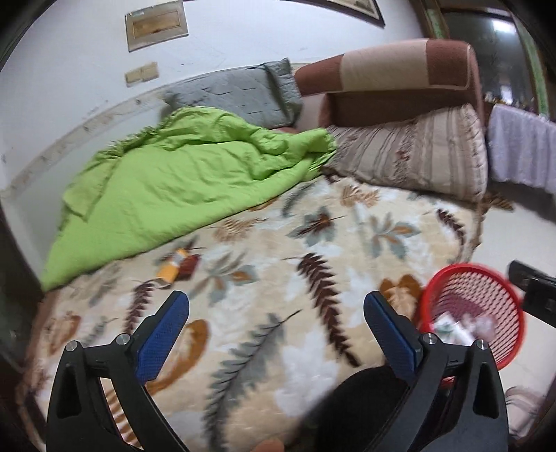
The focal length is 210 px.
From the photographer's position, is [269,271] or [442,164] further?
[442,164]

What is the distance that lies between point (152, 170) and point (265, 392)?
76.3 centimetres

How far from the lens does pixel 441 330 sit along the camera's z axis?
0.253 meters

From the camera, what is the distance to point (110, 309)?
349mm

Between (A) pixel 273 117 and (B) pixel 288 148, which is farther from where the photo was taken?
(A) pixel 273 117

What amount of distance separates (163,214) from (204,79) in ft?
2.194

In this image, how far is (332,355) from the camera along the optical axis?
23.7cm

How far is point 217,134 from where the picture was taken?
778 millimetres

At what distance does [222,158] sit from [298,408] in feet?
2.555

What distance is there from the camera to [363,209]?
49.5 cm

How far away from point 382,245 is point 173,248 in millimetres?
534

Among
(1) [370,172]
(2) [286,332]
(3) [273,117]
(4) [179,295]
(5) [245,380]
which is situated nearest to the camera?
(4) [179,295]

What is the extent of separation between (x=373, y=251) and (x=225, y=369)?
0.320 metres

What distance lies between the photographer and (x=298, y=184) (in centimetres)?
76.7

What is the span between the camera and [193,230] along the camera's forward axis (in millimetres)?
623

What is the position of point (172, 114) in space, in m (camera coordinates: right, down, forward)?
(-0.460, -0.512, 0.755)

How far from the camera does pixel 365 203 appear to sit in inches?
21.15

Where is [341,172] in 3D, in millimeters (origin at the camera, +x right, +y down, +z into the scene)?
(230, -210, 720)

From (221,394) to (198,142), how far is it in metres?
0.838

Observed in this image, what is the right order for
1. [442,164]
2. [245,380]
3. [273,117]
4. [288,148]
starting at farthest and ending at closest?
[273,117], [288,148], [442,164], [245,380]

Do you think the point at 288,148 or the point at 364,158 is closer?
the point at 364,158

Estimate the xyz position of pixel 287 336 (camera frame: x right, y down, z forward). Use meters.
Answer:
(0.014, 0.144, 0.270)

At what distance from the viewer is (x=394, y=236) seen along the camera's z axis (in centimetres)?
39.8
